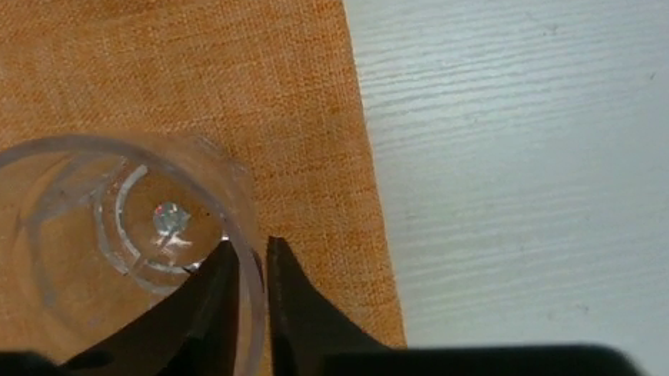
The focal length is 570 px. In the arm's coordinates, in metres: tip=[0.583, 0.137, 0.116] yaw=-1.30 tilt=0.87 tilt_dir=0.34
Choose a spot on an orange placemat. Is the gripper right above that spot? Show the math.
Orange placemat: at (243, 62)
Going straight down, the gripper lands at: (273, 227)
Gap right in the image ≈ -0.009 m
Gap up in the image ≈ 0.060 m
Image right, in the arm's axes = (cos(yaw), sin(yaw)) = (cos(-1.30), sin(-1.30)) = (0.267, -0.964)
Image up, in the arm's axes = (-sin(yaw), cos(yaw)) = (0.964, 0.267)
Move = gap right · image right + gap up · image up = -0.009 · (0.267, -0.964) + 0.060 · (0.964, 0.267) = (0.055, 0.025) m
Target = tip + move = (0.583, 0.137) + (0.055, 0.025) = (0.638, 0.162) m
Distance to move = √(0.055² + 0.025²) = 0.060 m
Lined up (within 0.02 m)? 0.060 ≥ 0.02, so no
